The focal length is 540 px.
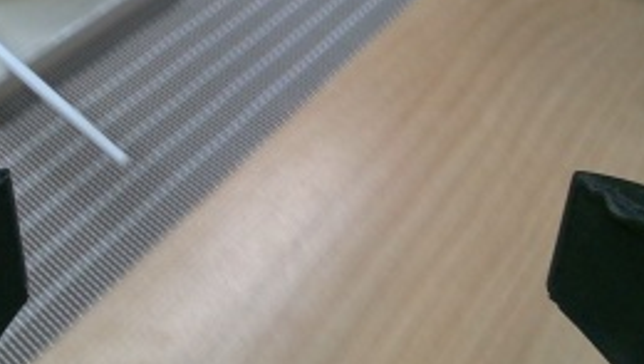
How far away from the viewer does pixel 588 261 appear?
84 mm

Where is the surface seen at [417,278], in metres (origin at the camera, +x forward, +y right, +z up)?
(0.184, 0.031, -0.032)

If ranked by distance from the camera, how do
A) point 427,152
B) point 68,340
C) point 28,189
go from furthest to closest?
point 427,152, point 28,189, point 68,340

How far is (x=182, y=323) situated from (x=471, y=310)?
93 millimetres

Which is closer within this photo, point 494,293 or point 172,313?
point 172,313

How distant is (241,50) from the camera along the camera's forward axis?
227 millimetres

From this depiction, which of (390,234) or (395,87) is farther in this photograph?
(395,87)

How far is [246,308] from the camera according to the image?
0.169m

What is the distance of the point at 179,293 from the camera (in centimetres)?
16.8

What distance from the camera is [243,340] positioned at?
6.43 inches

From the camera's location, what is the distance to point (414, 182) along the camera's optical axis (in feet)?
0.672

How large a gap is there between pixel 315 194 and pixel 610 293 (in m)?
0.123

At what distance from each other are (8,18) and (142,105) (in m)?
0.075

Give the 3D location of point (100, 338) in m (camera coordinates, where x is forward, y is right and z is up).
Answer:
(0.156, -0.068, -0.048)

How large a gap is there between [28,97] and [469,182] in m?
0.172

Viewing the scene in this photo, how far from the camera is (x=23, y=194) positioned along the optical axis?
6.94 inches

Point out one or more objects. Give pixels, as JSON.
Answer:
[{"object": "thin white stick", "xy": [35, 90]}]

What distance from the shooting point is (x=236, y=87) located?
21.6cm
